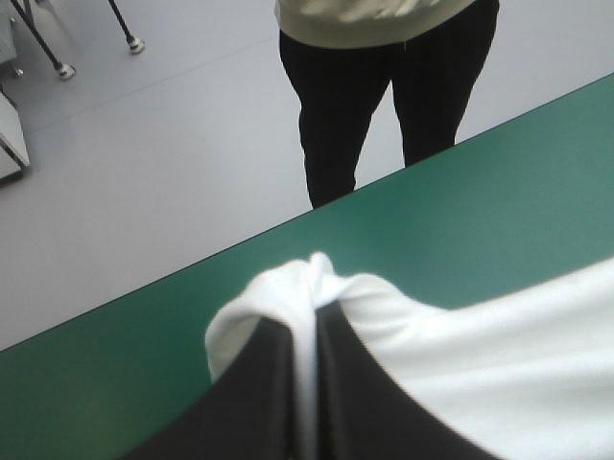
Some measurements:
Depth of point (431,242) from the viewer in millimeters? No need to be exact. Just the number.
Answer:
528
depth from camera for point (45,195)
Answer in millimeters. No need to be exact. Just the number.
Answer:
2052
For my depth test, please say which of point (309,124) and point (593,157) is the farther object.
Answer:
point (309,124)
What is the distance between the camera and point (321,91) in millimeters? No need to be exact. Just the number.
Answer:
829
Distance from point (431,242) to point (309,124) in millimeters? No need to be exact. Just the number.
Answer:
473
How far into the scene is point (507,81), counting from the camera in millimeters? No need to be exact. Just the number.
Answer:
1846
